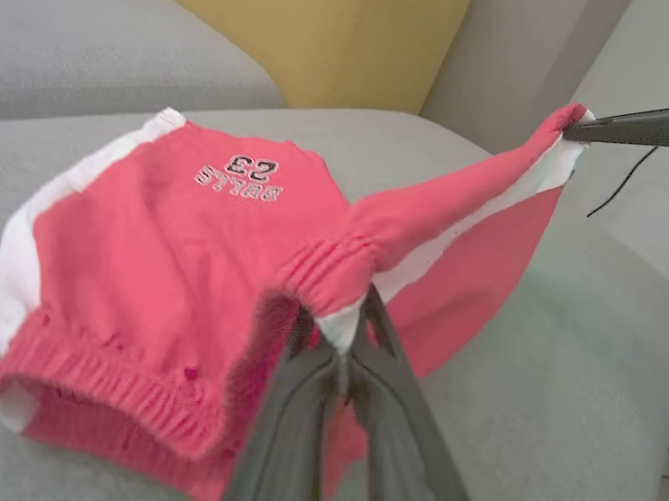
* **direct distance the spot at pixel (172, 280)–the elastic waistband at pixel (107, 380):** 5.9 cm
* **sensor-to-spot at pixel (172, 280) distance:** 20.5 cm
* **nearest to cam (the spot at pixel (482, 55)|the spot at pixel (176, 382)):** The spot at pixel (176, 382)
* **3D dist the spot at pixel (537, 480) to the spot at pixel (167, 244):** 24.4 cm
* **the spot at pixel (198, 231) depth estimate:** 24.4 cm
